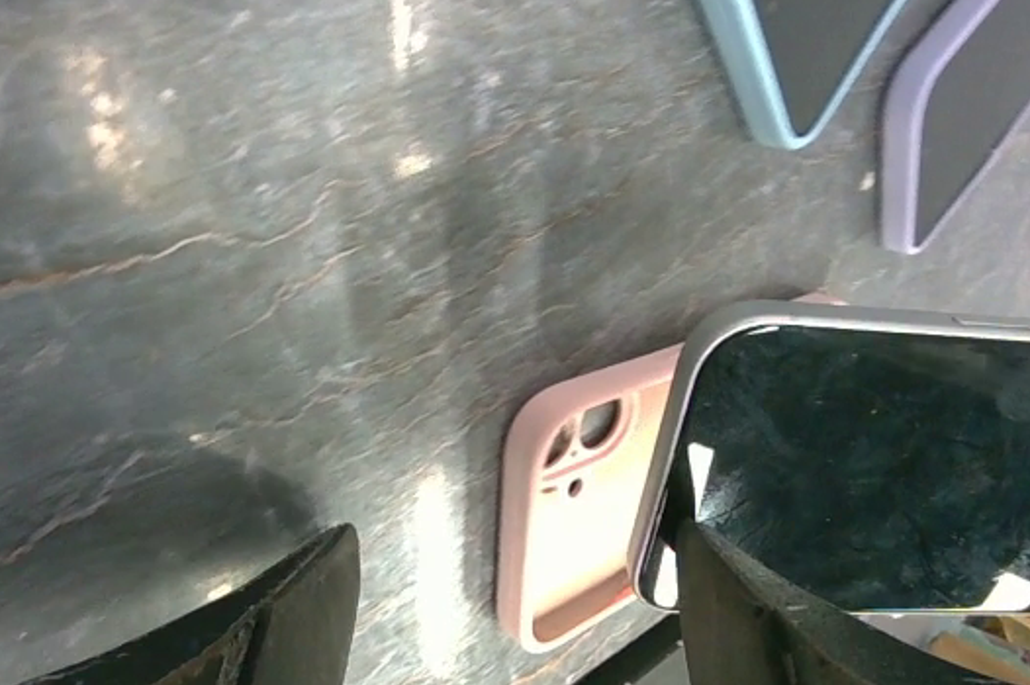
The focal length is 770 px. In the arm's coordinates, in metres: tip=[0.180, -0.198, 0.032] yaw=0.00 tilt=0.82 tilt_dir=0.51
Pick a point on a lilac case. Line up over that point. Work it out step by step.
Lilac case: at (925, 65)
Spot straight below the gripper: (427, 485)
Gap right in the image ~ 0.186 m
Gap up in the image ~ 0.076 m
Image right, in the arm's axes = (cos(yaw), sin(yaw)) = (cos(0.00), sin(0.00)) = (1.000, 0.000)
Image up, in the arm's axes = (-sin(yaw), cos(yaw)) = (0.000, 1.000)
Move = gap right * image right + gap up * image up = 0.186 * (1.000, 0.000) + 0.076 * (0.000, 1.000) = (0.186, 0.076) m
Goal = tip + move = (0.180, -0.198) + (0.186, 0.076) = (0.366, -0.122) m
Distance to move = sqrt(0.186**2 + 0.076**2) = 0.201 m
Lined up already (within 0.02 m)? 0.201 >= 0.02, so no
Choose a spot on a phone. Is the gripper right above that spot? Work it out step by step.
Phone: at (993, 51)
Spot straight below the gripper: (427, 485)
Gap right in the image ~ 0.233 m
Gap up in the image ~ 0.079 m
Image right, in the arm's axes = (cos(yaw), sin(yaw)) = (cos(0.00), sin(0.00)) = (1.000, 0.000)
Image up, in the arm's axes = (-sin(yaw), cos(yaw)) = (0.000, 1.000)
Move = gap right * image right + gap up * image up = 0.233 * (1.000, 0.000) + 0.079 * (0.000, 1.000) = (0.233, 0.079) m
Goal = tip + move = (0.180, -0.198) + (0.233, 0.079) = (0.413, -0.119) m
Distance to move = sqrt(0.233**2 + 0.079**2) = 0.246 m
Lined up (within 0.02 m)? 0.246 >= 0.02, so no
